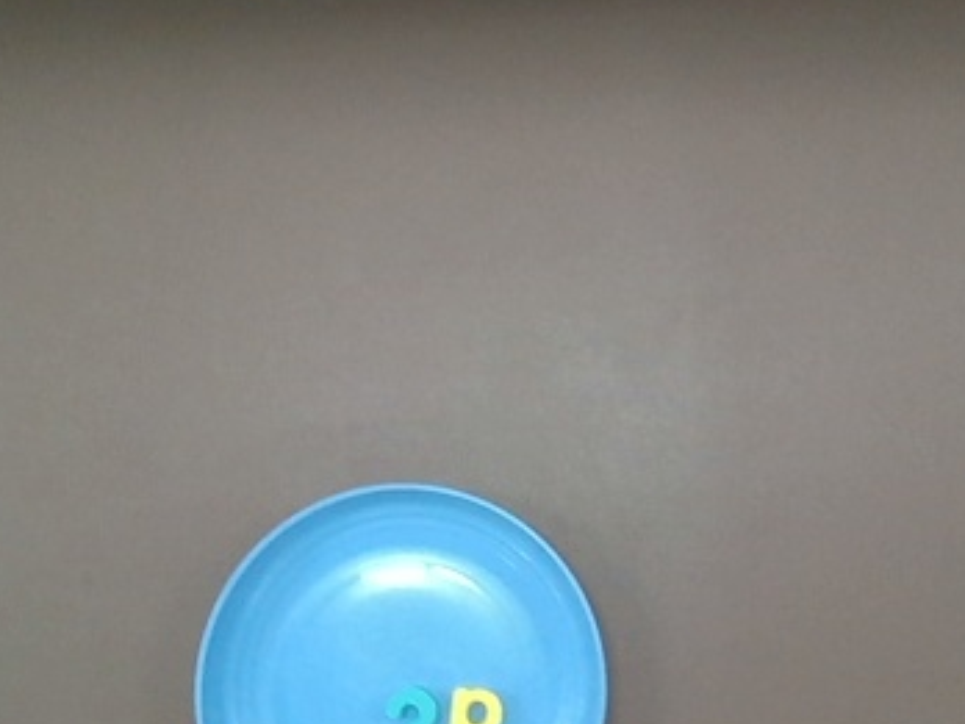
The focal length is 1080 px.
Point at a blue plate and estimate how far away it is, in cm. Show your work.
Location: (400, 686)
Endpoints: (198, 693), (605, 693)
Span in the image = 605 − 198 = 407 px
Real span ≈ 19.7 cm
Depth = focal length × real span / span in the image = 1080 × 19.7 / 407 = 52.3 cm
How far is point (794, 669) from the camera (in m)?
0.543
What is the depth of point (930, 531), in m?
0.554
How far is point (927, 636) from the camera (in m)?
0.546
